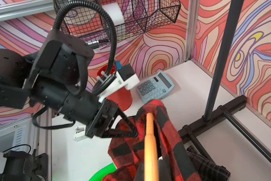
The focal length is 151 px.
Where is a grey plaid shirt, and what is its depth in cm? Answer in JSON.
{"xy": [214, 172], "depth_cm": 8.0}
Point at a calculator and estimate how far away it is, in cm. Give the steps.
Position in the image: (155, 86)
Endpoints: (140, 97), (170, 79)
Size in pixels = sqrt((170 - 140)^2 + (97 - 79)^2) = 35 px
Actual size ≈ 15.0 cm
Depth = focal length * actual size / size in pixels = 151 * 15.0 / 35 = 64.7 cm
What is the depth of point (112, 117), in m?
0.287
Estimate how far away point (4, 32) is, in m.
0.455
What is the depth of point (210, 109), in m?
0.485
